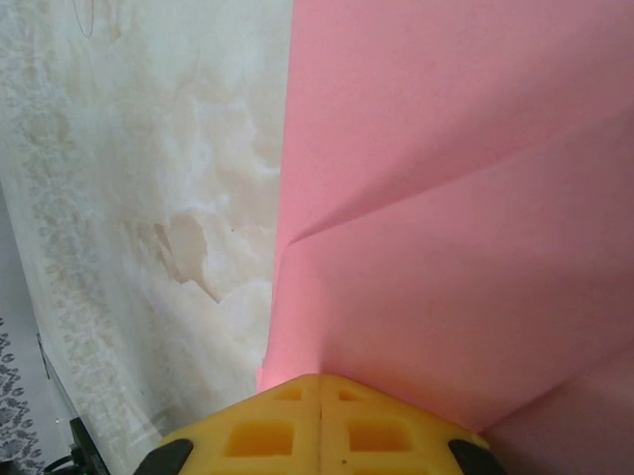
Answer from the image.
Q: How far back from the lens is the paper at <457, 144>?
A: 5.9 cm from the camera.
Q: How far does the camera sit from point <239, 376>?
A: Its depth is about 12.5 cm.
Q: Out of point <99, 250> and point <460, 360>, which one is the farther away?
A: I'd go with point <99, 250>.
